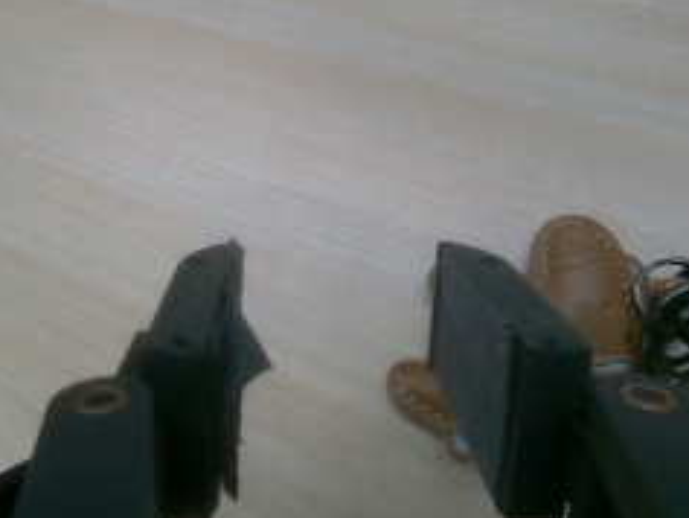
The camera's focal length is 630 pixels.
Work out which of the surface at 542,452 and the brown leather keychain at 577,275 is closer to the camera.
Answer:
surface at 542,452
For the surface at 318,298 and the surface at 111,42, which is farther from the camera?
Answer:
surface at 111,42
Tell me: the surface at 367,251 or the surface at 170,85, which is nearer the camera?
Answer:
surface at 367,251
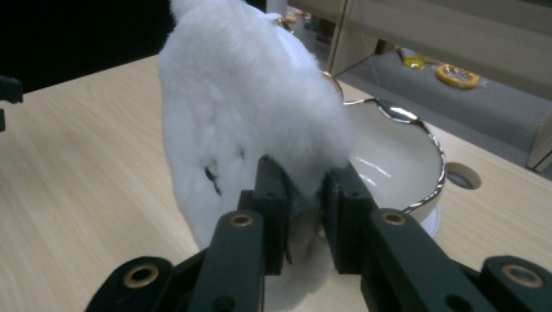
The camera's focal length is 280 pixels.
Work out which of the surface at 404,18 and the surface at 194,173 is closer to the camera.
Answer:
surface at 194,173
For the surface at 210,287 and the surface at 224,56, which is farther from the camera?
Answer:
surface at 224,56
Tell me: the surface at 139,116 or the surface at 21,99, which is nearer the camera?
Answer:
surface at 21,99
